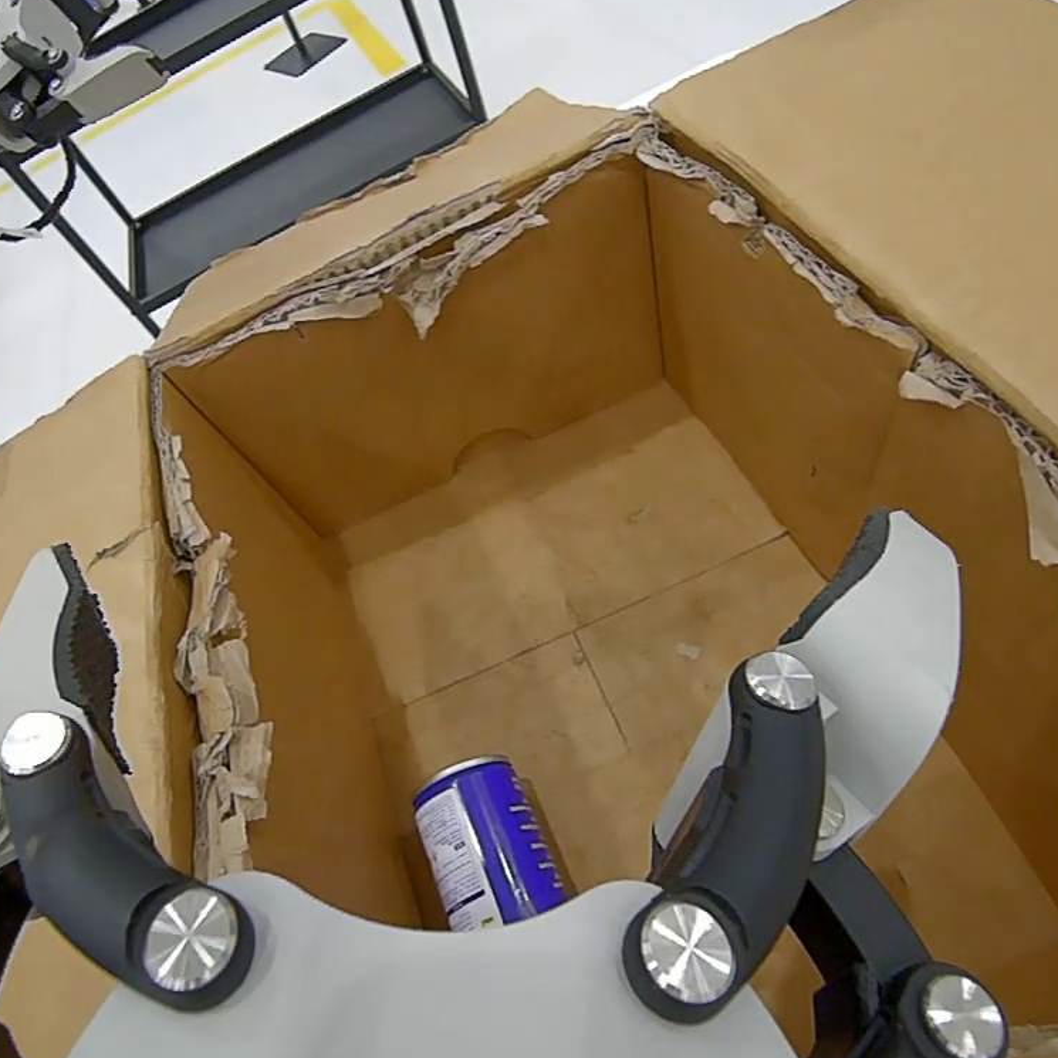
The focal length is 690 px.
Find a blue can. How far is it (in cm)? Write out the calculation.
Pixel: (492, 835)
Edges: (429, 866), (540, 822)
Span in the image = √((540 − 429)² + (866 − 822)²) = 119 px
Physical span ≈ 4.4 cm
Depth = focal length × physical span ÷ span in the image = 690 × 4.4 ÷ 119 = 25.5 cm
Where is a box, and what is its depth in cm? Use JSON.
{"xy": [761, 348], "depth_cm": 25.1}
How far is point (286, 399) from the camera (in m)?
0.312
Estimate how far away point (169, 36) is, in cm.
104.0
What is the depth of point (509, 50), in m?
2.036
